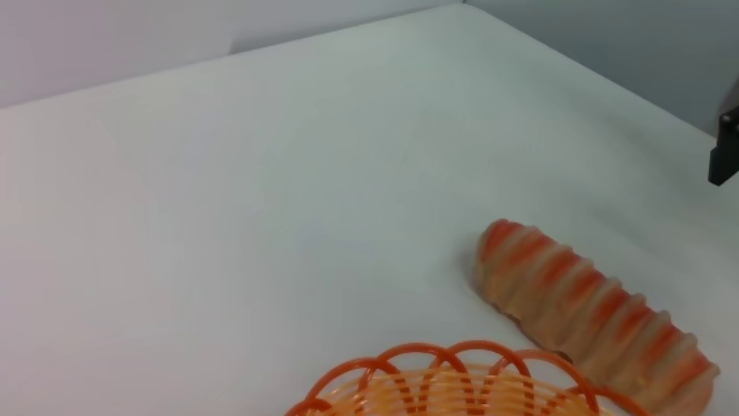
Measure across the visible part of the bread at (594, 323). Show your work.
Physical size ≈ 13.2 cm
Opposite edges: (477, 245), (708, 399)
Size in the image = √((708 - 477)² + (399 - 245)²) = 278 px
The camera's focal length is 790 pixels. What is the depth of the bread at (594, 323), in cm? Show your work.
Depth = focal length · physical size / size in the image = 790 · 13.2 / 278 = 37.5 cm
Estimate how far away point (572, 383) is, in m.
0.390
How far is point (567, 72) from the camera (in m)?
0.787
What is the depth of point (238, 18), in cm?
53.8
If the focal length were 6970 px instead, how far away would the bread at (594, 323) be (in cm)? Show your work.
Depth = focal length · physical size / size in the image = 6970 · 13.2 / 278 = 330.9 cm
